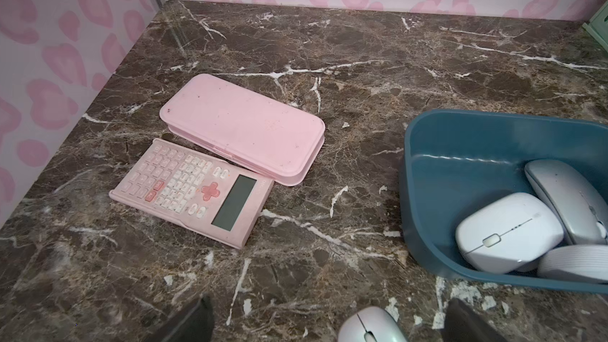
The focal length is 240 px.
gripper tip distance to the pink calculator at pixel (181, 185) (centimetres)	24
sideways alignment to the silver-grey mouse at pixel (564, 189) (centimetres; positive means right)	26
